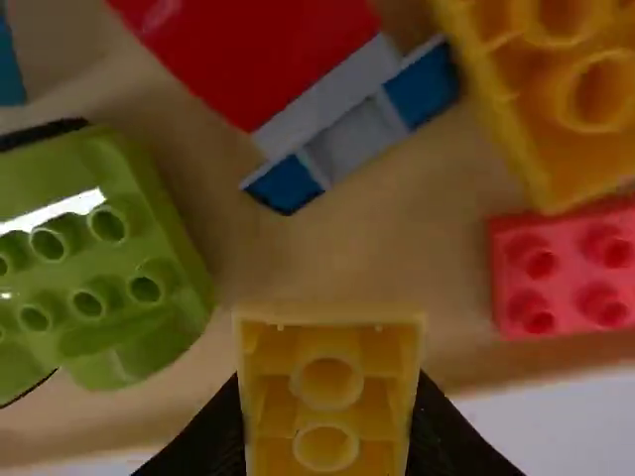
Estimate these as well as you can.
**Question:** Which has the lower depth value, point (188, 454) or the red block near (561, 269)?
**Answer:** Point (188, 454).

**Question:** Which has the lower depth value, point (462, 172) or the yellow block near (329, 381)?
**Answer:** The yellow block near (329, 381).

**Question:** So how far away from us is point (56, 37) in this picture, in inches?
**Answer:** The depth is 3.5 inches.

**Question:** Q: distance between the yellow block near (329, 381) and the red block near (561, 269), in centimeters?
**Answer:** Around 6.1 centimeters.

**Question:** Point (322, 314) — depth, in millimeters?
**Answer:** Estimated at 67 millimeters.

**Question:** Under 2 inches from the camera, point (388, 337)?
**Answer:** nope

